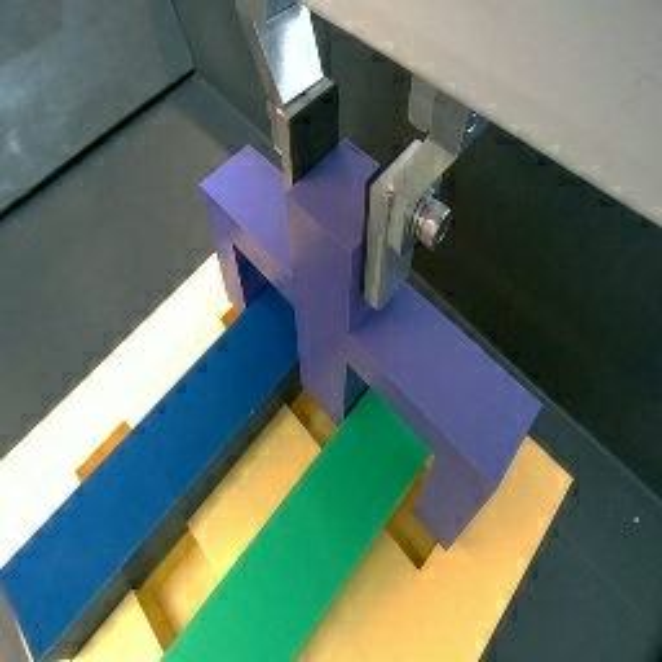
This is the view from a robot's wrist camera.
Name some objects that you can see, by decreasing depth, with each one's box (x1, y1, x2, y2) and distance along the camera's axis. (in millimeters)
1. yellow wooden board: [290, 390, 336, 447], 242 mm
2. yellow wooden board: [75, 422, 132, 484], 229 mm
3. yellow wooden board: [158, 543, 220, 634], 217 mm
4. yellow wooden board: [189, 409, 318, 577], 213 mm
5. yellow wooden board: [300, 440, 571, 662], 183 mm
6. blue block: [0, 287, 297, 659], 180 mm
7. green block: [163, 390, 429, 662], 163 mm

